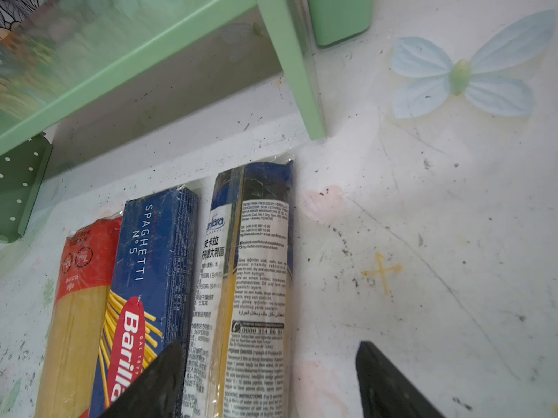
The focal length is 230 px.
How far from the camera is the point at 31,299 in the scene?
295mm

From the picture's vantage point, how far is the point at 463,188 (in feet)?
0.525

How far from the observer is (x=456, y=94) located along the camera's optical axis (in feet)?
0.600

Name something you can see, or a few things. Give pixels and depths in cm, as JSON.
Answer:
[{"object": "worktop", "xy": [447, 217], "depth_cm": 15.7}, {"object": "Barilla packet", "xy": [154, 261], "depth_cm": 19.9}]

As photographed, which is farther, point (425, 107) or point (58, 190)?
point (58, 190)

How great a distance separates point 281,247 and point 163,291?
106 millimetres

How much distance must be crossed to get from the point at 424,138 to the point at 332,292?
0.416 ft

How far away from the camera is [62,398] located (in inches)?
7.41

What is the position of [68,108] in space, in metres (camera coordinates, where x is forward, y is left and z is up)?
(0.153, 0.140, 0.062)

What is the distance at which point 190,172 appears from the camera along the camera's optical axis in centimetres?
26.3

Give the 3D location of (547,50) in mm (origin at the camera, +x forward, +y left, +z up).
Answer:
(171, -183, 100)

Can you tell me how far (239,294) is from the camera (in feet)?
0.507

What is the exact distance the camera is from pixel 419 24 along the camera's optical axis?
21.6 cm

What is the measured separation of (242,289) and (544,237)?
180 mm

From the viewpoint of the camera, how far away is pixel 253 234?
0.170 meters

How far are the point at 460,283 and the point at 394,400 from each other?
0.358 ft

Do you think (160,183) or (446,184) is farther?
(160,183)

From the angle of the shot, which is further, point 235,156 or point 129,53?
point 235,156
